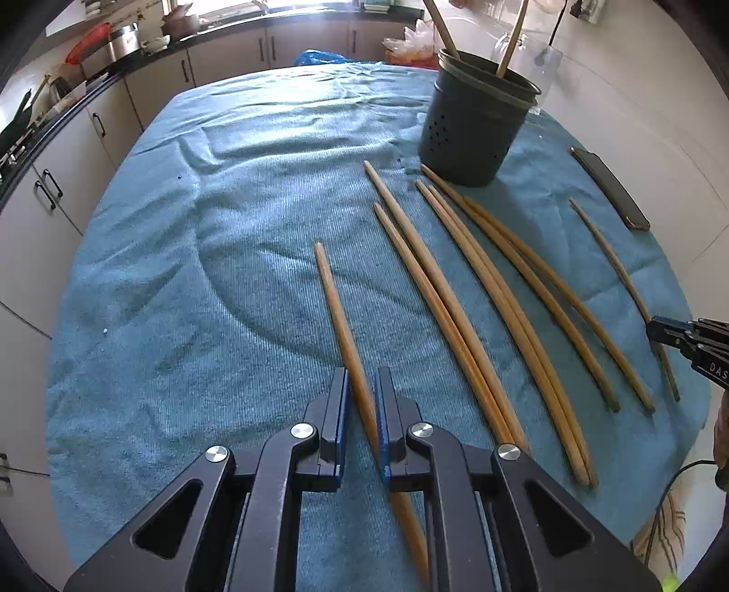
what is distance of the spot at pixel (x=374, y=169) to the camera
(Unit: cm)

20.3

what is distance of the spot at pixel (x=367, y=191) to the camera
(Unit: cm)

19.3

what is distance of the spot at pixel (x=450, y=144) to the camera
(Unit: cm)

18.2

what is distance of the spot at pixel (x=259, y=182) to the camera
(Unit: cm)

19.2

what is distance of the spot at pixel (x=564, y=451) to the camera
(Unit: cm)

11.5

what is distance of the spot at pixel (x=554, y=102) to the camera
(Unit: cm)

43.9

